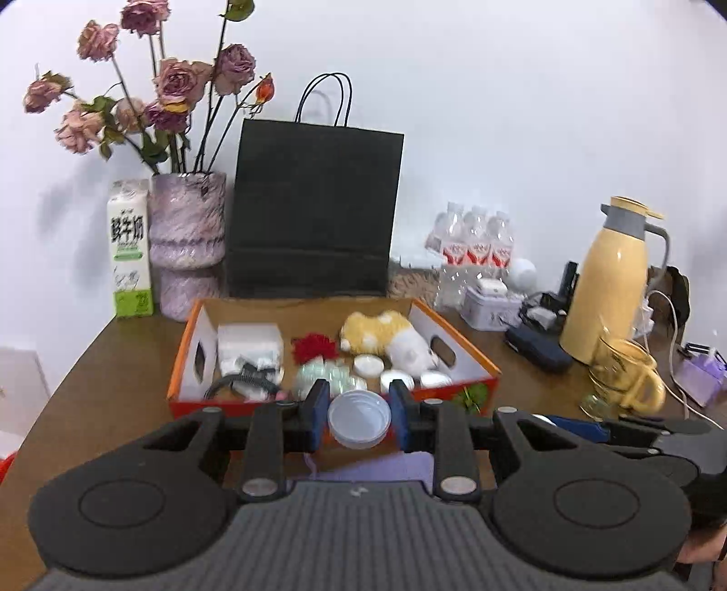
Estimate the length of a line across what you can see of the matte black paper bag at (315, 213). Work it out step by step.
Real size ≈ 24.9 cm
Endpoints: (231, 206), (393, 221)
Size in the image = √((393 - 231)² + (221 - 206)²) = 163 px
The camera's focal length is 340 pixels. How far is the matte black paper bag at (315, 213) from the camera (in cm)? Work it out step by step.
Depth = focal length · real size / size in the image = 340 · 24.9 / 163 = 51.9 cm
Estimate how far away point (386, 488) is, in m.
0.059
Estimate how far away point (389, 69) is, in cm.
52.0
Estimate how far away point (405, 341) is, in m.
0.443
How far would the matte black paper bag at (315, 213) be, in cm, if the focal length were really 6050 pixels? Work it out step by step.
Depth = focal length · real size / size in the image = 6050 · 24.9 / 163 = 924.2 cm
